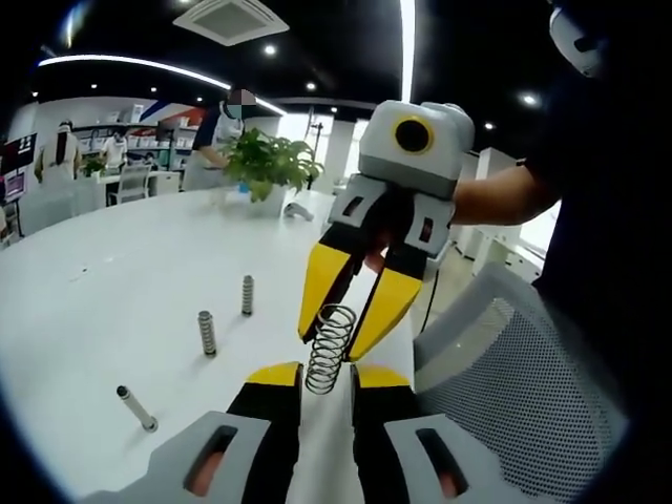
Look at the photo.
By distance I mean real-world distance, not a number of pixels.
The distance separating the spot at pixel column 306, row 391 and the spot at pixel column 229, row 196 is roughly 109.2 centimetres.
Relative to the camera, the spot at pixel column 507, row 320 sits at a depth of 19.4 centimetres.
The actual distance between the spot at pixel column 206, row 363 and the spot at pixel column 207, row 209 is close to 72.2 centimetres.
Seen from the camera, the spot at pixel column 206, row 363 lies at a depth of 19.0 centimetres.
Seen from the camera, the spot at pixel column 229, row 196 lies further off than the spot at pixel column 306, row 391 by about 84.4 centimetres.
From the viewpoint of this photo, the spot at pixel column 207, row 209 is 74.2 centimetres away.
